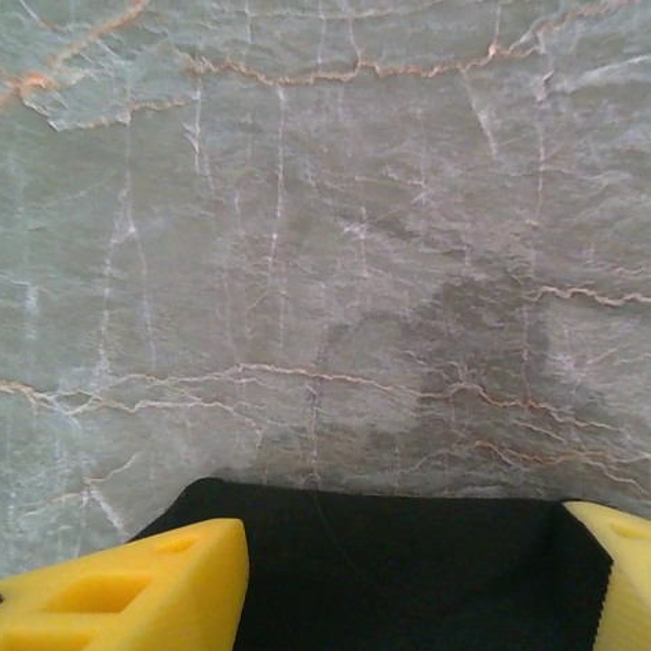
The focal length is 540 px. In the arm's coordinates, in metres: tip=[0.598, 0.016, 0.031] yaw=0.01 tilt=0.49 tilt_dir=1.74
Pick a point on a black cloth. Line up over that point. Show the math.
Black cloth: pixel (361, 577)
Where the gripper would land: (402, 520)
Error right in the image: about -0.007 m
Error up in the image: about -0.010 m
Image right, in the arm's axes = (cos(yaw), sin(yaw)) = (cos(0.01), sin(0.01)) = (1.000, 0.010)
Image up, in the arm's axes = (-sin(yaw), cos(yaw)) = (-0.010, 1.000)
Move = error right * image right + error up * image up = -0.007 * (1.000, 0.010) + (-0.010) * (-0.010, 1.000) = (-0.007, -0.010) m
New position = tip + move = (0.598, 0.016) + (-0.007, -0.010) = (0.591, 0.006) m
Distance to move = sqrt((-0.007)^2 + (-0.010)^2) = 0.012 m
Lined up to begin with (within 0.02 m)? 0.012 < 0.02, so yes
